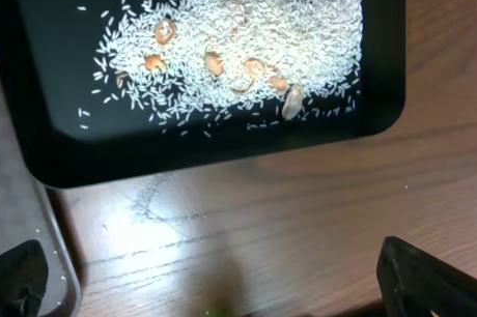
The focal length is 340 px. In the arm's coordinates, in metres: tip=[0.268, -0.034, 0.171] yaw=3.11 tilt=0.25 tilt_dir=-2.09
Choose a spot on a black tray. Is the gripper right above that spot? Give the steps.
Black tray: pixel (44, 34)
Spot straight below the gripper: (179, 142)
Offset right in the picture ≈ -0.098 m
Offset up in the picture ≈ 0.083 m
Picture right, in the arm's axes = (cos(yaw), sin(yaw)) = (cos(3.11), sin(3.11)) = (-1.000, 0.032)
Picture up, in the arm's axes = (-sin(yaw), cos(yaw)) = (-0.032, -1.000)
Move = offset right × picture right + offset up × picture up = -0.098 × (-1.000, 0.032) + 0.083 × (-0.032, -1.000) = (0.095, -0.086) m
Target = tip + move = (0.268, -0.034) + (0.095, -0.086) = (0.363, -0.120) m
Distance to move = √(0.095² + (-0.086)²) = 0.128 m
Lined up (within 0.02 m)? 0.128 ≥ 0.02, so no
